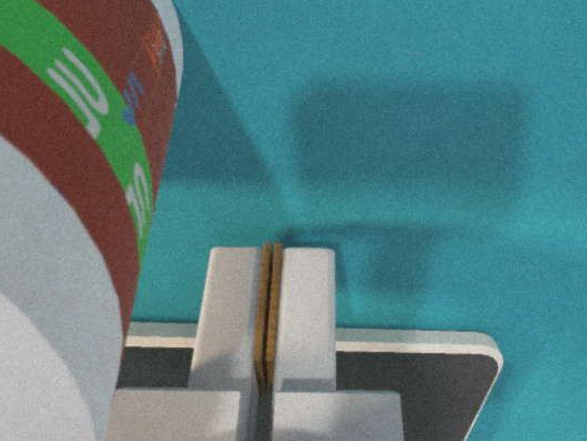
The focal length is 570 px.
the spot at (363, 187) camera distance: 135 millimetres
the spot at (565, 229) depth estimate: 148 millimetres
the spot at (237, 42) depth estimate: 112 millimetres
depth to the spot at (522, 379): 184 millimetres
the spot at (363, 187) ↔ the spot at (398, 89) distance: 25 millimetres
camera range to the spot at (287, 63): 116 millimetres
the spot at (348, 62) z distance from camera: 116 millimetres
